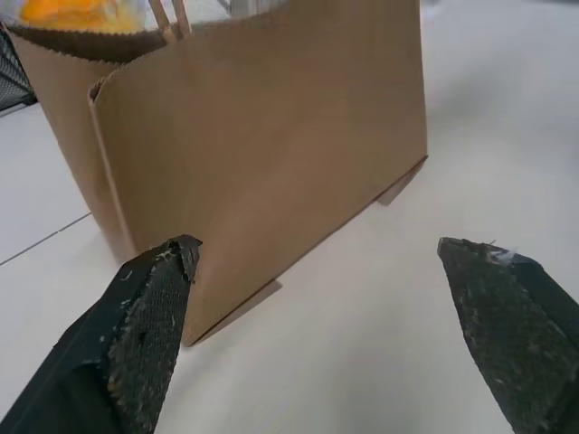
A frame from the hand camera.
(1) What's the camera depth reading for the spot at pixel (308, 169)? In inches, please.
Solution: 7.6 inches.
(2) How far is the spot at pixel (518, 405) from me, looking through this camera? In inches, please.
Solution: Approximately 2.8 inches.
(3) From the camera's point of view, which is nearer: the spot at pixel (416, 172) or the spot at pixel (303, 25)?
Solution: The spot at pixel (303, 25), it seems.
